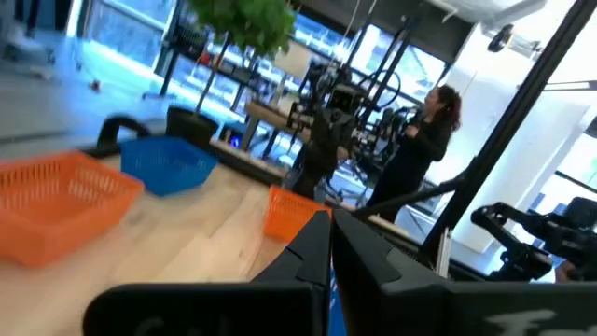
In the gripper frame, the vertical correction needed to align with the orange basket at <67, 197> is 0.107m down.
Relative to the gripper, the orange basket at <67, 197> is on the left.
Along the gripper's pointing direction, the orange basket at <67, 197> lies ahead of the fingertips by 0.251m.
